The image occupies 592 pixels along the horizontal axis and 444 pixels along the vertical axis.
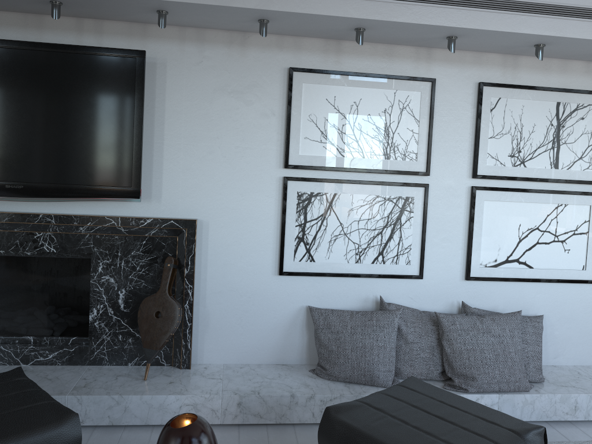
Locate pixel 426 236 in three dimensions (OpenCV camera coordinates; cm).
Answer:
(72, 19, 281)

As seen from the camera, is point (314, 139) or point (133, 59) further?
point (314, 139)

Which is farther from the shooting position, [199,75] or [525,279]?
[525,279]

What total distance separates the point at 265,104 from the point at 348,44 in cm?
55

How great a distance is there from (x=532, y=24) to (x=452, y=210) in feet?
3.29

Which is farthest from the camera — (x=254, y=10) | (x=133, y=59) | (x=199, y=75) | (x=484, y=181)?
(x=484, y=181)

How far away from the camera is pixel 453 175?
2.81 meters

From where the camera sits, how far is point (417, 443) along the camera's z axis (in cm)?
157

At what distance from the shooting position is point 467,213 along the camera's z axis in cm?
283

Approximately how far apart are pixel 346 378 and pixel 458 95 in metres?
1.60

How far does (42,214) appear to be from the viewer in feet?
8.14

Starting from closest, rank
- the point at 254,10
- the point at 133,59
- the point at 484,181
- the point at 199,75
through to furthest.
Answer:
the point at 254,10, the point at 133,59, the point at 199,75, the point at 484,181

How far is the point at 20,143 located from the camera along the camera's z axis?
2.41 metres

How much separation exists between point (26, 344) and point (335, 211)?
1701 millimetres

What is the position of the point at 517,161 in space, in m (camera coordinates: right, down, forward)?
(1.22, -0.22, 2.83)

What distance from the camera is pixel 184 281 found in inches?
102

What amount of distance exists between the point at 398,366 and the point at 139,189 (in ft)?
5.16

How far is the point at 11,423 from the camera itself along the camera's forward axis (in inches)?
61.5

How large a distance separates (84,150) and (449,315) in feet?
6.53

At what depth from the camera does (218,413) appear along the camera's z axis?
2.33 metres

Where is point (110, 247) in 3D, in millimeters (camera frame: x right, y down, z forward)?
(-933, 229, 2572)

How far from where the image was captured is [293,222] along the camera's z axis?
106 inches
